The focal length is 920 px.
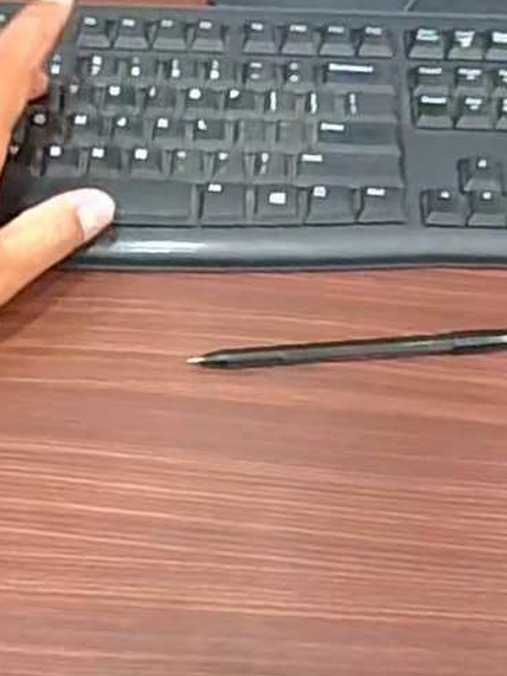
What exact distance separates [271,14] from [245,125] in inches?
3.05

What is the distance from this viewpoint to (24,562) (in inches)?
13.32

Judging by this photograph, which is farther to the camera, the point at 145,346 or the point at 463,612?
the point at 145,346

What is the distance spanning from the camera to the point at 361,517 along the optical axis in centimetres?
35.6

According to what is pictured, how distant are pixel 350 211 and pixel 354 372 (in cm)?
7.6

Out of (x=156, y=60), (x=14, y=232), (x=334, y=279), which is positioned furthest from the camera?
(x=156, y=60)

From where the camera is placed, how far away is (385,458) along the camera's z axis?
370mm

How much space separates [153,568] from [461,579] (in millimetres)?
117

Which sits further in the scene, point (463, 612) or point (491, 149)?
point (491, 149)

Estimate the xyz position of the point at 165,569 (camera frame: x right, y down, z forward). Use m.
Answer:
(-0.033, 0.088, 0.340)

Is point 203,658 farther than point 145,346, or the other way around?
point 145,346

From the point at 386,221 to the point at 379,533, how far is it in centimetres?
14.5

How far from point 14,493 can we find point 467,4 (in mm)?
349

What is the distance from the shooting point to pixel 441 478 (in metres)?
0.367

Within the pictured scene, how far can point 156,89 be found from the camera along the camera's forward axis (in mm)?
446

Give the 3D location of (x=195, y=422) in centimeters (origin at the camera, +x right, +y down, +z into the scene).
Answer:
(-2.4, 3.5, 37.2)

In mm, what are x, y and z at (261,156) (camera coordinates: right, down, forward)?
(4, -82, 428)

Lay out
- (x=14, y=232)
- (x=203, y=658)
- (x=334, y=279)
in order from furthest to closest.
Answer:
(x=334, y=279)
(x=14, y=232)
(x=203, y=658)

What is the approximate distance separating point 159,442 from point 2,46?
6.59 inches

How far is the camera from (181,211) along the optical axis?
0.411m

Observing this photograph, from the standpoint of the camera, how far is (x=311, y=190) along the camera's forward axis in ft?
1.373

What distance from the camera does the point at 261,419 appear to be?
0.376 m

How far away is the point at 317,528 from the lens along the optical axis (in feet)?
1.156
